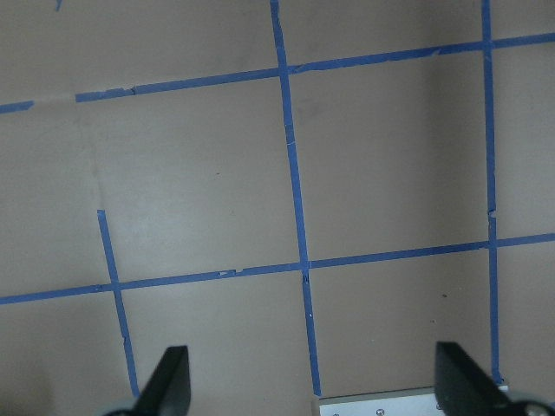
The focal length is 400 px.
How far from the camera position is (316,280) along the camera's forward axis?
51.6 centimetres

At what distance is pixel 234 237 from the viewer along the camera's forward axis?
50.6cm

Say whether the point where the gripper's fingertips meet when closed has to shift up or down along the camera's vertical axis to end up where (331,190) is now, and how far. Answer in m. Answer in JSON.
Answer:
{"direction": "up", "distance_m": 0.079}

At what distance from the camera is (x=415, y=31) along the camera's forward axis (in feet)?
1.510

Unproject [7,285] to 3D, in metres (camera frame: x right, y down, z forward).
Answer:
(-0.359, 0.105, 0.519)

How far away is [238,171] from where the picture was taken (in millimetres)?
491

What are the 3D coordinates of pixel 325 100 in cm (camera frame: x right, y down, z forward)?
(5.1, -12.4, 47.5)

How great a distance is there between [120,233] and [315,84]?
30.3 centimetres

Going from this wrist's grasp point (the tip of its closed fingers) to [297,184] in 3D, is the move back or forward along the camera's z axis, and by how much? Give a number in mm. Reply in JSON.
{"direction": "forward", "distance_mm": 334}

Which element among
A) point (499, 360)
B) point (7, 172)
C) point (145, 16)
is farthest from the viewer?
point (499, 360)

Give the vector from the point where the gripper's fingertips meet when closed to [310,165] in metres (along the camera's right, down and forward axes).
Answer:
(0.024, -0.109, 0.329)

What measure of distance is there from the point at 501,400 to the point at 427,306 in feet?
1.434

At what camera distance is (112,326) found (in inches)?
20.83

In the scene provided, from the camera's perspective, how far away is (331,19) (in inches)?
18.06

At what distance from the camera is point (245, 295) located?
0.520 metres

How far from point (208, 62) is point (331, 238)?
0.849 feet

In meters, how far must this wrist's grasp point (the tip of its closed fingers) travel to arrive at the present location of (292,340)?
0.390

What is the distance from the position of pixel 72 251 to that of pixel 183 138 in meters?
0.206

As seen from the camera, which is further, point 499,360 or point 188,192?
point 499,360

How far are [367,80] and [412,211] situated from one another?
168 millimetres

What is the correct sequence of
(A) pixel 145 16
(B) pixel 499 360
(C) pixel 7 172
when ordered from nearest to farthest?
(A) pixel 145 16 < (C) pixel 7 172 < (B) pixel 499 360

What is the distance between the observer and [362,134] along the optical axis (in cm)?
48.2

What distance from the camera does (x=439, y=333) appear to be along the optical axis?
0.528m

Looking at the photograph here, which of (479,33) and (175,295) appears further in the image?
(175,295)

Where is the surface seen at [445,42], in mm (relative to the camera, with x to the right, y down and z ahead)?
(188, -189, 462)

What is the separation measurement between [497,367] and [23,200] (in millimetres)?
653
